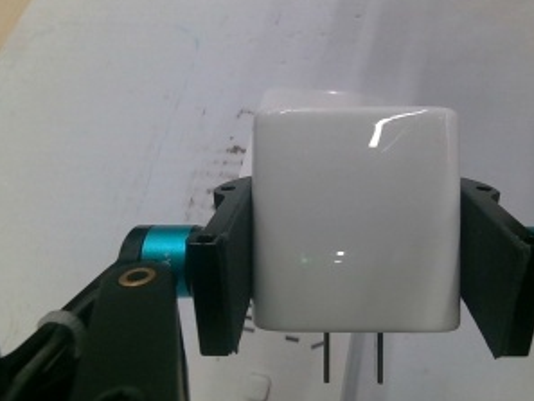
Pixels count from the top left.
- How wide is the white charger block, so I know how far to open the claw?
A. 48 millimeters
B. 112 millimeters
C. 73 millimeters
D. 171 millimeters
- A.
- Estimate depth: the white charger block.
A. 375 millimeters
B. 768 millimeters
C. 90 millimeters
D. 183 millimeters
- C.
